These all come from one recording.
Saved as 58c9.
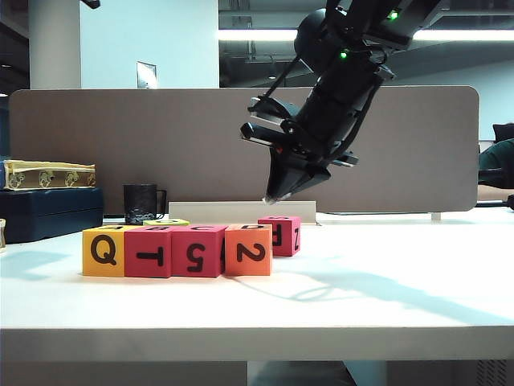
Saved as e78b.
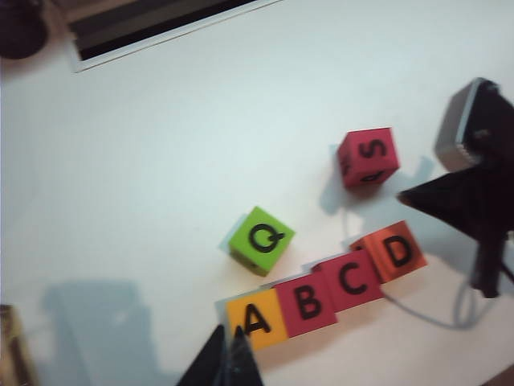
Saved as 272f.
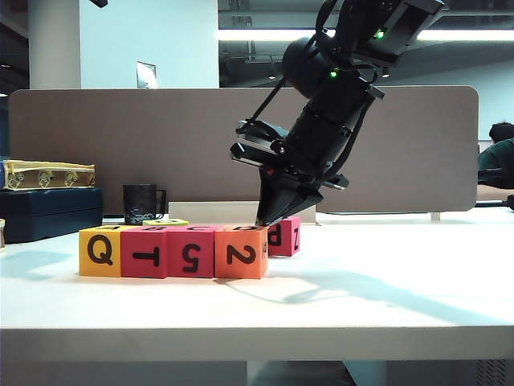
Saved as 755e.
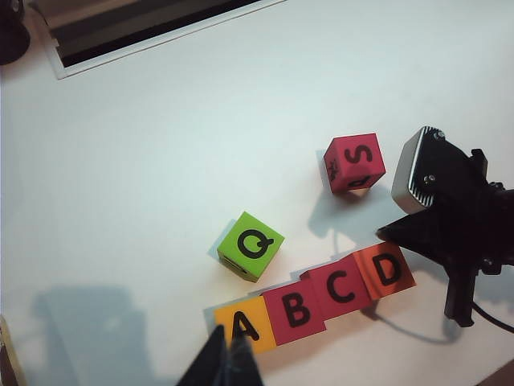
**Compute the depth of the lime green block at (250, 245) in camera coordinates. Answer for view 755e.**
roughly 0.371 m

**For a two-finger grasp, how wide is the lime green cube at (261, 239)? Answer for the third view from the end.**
roughly 0.053 m

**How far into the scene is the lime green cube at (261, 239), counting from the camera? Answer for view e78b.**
roughly 0.372 m

